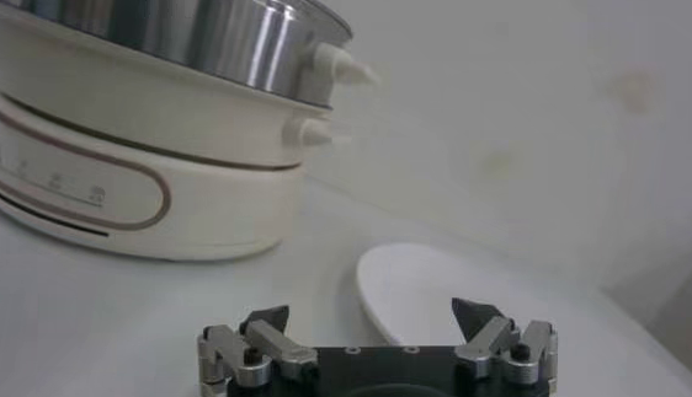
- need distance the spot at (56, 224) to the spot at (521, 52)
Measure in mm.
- about 658 millimeters
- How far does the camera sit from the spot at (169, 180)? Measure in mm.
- about 292 millimeters
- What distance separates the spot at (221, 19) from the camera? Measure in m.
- about 0.270 meters
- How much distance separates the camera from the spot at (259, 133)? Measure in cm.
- about 31.8 centimeters
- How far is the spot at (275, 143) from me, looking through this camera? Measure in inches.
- about 13.1 inches
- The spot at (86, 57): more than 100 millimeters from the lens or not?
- yes
